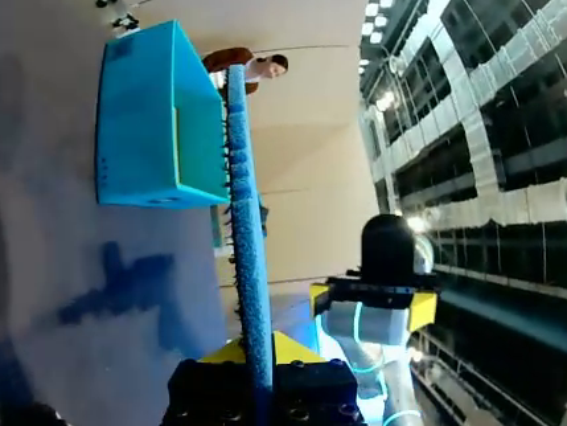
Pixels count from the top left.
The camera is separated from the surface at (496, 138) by 3.492 meters.
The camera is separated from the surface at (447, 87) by 4.379 meters.
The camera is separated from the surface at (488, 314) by 3.796 meters.
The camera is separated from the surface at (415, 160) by 6.024 meters.
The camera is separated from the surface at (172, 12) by 1.587 meters.
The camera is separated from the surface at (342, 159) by 2.610 meters.
